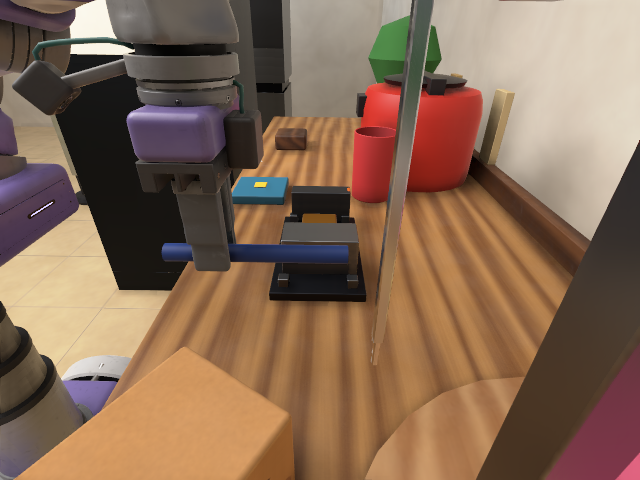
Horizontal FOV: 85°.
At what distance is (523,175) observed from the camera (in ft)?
3.84

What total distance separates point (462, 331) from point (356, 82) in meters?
4.57

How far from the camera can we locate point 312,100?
15.074ft

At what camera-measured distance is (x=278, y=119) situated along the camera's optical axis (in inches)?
59.91

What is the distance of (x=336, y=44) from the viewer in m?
4.26

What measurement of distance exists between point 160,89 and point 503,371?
438 mm

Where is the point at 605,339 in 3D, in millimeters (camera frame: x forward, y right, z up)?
(107, 88, -31)

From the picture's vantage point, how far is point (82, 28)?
1.23 m

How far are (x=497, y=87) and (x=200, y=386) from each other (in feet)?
4.96

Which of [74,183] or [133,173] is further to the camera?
[74,183]

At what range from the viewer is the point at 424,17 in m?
0.17

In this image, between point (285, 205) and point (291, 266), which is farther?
point (285, 205)

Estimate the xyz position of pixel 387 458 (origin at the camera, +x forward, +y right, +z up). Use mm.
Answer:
(307, 59, -193)

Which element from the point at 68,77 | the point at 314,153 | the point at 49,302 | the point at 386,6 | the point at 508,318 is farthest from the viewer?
the point at 386,6

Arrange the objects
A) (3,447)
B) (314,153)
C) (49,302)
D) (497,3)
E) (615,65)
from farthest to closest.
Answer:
1. (49,302)
2. (497,3)
3. (314,153)
4. (615,65)
5. (3,447)

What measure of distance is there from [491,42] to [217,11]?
156.0cm

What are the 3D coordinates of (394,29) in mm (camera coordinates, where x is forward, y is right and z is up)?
(1055, 226, 639)

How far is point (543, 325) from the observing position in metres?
0.47

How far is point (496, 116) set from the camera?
0.84 m

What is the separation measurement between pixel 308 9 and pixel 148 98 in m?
4.66

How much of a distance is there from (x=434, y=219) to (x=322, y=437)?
1.687 ft

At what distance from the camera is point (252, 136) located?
9.35 inches

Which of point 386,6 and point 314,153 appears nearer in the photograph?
point 314,153
